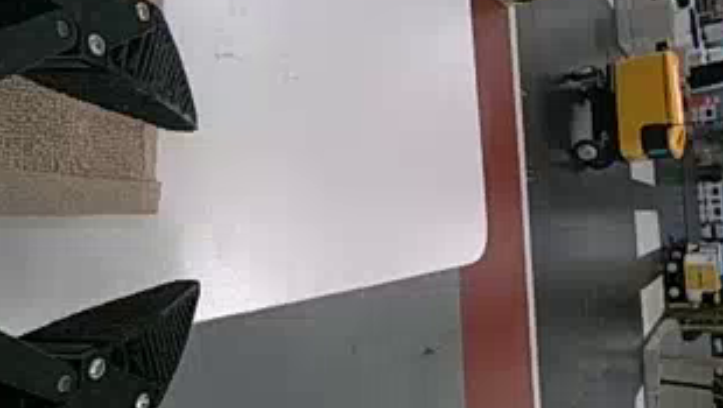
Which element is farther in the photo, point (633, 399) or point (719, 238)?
point (719, 238)

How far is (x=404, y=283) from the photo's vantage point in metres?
1.835

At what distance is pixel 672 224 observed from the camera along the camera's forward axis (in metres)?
8.628

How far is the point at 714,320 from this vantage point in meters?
6.975

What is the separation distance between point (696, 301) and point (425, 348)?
7.119 metres

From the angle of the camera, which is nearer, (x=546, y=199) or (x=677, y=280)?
(x=546, y=199)

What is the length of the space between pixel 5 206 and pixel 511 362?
8.944 ft

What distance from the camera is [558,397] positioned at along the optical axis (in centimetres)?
319.1

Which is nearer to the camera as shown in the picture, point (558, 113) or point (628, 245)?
point (558, 113)

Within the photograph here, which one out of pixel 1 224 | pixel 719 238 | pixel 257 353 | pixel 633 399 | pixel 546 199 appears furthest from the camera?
pixel 719 238

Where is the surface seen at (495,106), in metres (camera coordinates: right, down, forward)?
(0.728, -0.532, 2.726)

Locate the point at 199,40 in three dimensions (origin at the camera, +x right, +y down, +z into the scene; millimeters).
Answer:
(-85, -85, 266)

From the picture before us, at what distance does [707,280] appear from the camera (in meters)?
7.131

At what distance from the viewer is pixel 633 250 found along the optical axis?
5.620m

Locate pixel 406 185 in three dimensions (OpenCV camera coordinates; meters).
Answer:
(0.037, -0.015, 0.408)

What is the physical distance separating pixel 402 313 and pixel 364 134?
1.510 metres

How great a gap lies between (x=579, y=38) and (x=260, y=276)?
4798mm

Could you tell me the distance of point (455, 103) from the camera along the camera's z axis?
0.483 m

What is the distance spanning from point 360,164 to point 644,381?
20.885 ft

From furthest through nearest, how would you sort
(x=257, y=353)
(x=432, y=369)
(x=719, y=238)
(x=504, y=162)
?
(x=719, y=238) → (x=504, y=162) → (x=432, y=369) → (x=257, y=353)

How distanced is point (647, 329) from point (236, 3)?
269.91 inches

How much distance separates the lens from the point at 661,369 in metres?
5.760

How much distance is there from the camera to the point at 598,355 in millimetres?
4033
